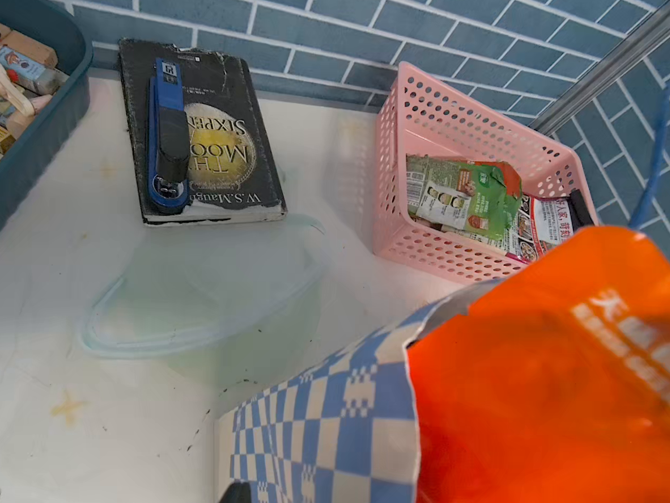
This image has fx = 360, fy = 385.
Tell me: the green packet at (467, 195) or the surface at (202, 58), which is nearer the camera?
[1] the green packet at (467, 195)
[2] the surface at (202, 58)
2
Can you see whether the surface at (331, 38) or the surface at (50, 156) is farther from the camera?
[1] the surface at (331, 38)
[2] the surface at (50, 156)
1
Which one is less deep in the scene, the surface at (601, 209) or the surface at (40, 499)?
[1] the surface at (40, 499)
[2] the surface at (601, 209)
1
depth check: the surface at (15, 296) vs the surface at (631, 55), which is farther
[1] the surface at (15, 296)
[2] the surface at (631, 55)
2
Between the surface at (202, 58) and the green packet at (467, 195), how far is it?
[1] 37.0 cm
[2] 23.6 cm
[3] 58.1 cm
1
